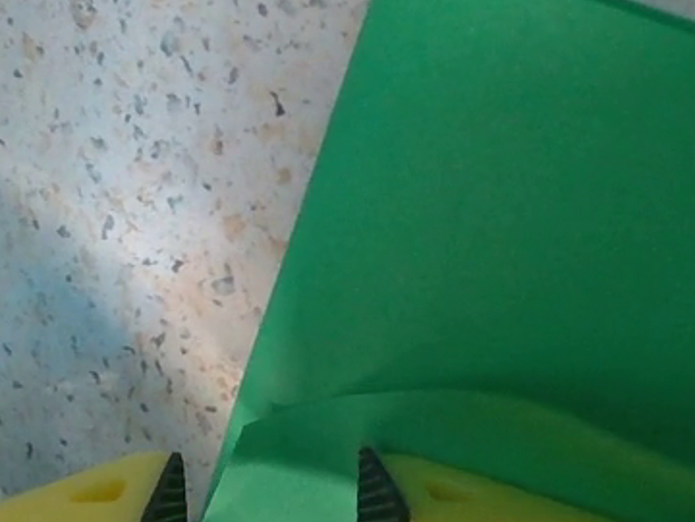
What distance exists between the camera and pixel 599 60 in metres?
0.068

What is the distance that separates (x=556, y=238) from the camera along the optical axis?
0.074m

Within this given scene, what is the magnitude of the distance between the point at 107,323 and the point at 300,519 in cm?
5.0

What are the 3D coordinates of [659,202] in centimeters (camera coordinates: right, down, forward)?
(2.7, -0.5, 6.8)

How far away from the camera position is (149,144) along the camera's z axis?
111 millimetres

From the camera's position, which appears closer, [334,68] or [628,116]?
[628,116]

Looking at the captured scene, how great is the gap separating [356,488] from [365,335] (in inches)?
0.81

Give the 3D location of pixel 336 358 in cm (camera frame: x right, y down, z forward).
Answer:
(-0.1, 1.2, 9.2)

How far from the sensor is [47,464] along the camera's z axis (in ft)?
0.497

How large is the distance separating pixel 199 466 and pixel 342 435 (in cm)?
3.7

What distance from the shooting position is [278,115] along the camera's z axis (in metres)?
0.096

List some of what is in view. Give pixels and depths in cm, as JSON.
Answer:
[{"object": "folded bright green paper sheet", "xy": [570, 242], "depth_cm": 7.3}]

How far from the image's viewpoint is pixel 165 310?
11.8 centimetres

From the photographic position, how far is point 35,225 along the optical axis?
13.5 cm

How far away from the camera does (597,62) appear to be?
68mm

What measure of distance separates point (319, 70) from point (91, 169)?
50 mm

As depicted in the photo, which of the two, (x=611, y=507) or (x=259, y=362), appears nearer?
(x=611, y=507)

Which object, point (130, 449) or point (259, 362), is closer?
point (259, 362)
